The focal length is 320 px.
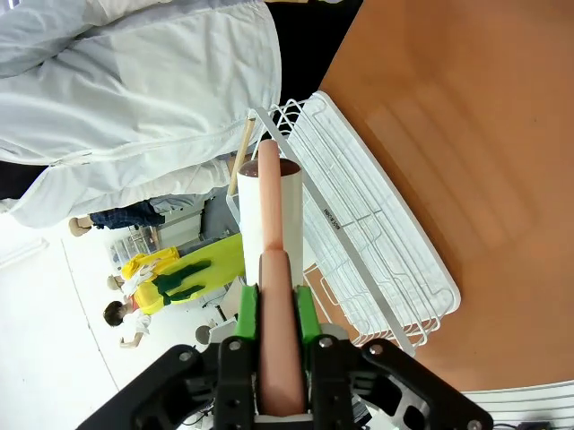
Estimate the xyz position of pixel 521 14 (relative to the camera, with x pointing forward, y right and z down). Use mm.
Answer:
(211, 233, -207)

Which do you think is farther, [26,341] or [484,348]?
[26,341]

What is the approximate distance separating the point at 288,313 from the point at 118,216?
2468 mm

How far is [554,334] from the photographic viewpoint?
0.948 ft

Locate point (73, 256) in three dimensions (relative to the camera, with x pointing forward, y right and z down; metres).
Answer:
(3.930, -3.058, 0.498)

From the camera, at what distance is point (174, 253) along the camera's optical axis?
3.489 m

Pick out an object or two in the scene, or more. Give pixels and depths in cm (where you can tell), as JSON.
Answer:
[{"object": "rack", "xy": [359, 233]}, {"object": "table", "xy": [466, 117], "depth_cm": 32.7}]

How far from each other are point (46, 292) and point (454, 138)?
4.895m

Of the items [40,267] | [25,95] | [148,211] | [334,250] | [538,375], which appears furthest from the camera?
[40,267]

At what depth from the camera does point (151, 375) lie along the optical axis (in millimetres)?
90

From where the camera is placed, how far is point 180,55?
473mm

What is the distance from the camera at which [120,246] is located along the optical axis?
4219mm

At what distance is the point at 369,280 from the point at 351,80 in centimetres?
30.2

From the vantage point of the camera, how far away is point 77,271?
3.862m

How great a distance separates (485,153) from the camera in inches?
12.69

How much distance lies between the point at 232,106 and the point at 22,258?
4841 mm

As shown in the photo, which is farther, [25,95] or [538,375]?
[25,95]

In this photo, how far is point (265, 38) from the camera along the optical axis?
52.8 cm
